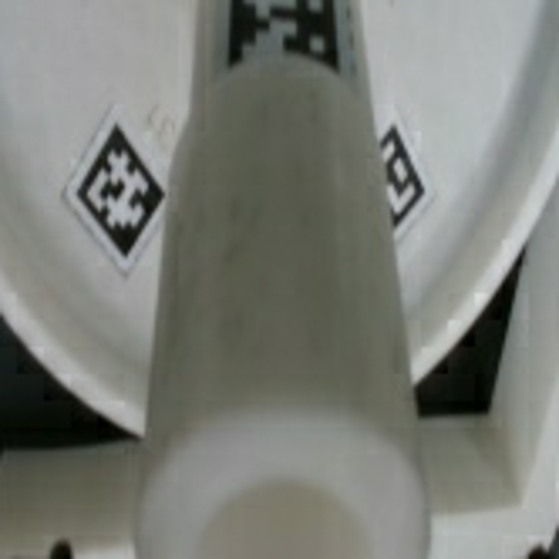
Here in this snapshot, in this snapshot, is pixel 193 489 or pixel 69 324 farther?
pixel 69 324

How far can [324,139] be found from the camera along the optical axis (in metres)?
0.087

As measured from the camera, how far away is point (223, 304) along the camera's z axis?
0.073 meters

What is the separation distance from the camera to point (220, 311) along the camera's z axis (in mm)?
73

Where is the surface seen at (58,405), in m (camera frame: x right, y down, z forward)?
(-0.082, 0.027, 0.196)

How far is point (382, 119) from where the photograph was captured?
171 mm

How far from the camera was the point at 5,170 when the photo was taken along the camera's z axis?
15.9 centimetres

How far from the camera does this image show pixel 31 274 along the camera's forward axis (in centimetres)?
16.7

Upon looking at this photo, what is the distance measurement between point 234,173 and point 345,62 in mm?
30

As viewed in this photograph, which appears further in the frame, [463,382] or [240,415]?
[463,382]

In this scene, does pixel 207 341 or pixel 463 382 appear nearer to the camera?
pixel 207 341

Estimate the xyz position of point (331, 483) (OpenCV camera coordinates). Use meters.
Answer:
(0.007, 0.015, 0.069)

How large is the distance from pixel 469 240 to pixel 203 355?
5.47 inches

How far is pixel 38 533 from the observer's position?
184 millimetres

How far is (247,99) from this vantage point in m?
0.090

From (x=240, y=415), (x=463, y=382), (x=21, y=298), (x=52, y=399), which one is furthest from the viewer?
(x=463, y=382)

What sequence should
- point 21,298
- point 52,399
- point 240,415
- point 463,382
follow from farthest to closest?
point 463,382
point 52,399
point 21,298
point 240,415

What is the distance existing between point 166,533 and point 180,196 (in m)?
0.033

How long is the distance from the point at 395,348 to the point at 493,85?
11.6cm

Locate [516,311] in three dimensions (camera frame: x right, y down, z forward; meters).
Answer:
(0.089, 0.007, 0.204)

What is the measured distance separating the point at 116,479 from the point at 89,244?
0.057 metres

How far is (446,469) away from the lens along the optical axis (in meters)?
0.214
